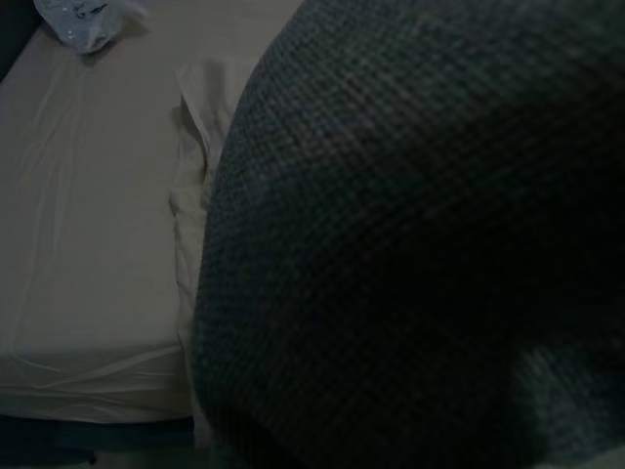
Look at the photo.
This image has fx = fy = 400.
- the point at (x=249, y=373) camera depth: 72 millimeters
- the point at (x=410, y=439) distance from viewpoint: 64 millimeters
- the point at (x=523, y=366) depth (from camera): 61 millimeters
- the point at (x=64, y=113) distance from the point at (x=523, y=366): 650 millimeters
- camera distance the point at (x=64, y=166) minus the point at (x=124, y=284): 103 millimeters
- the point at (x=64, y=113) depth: 554 millimeters
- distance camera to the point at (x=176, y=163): 478 millimeters
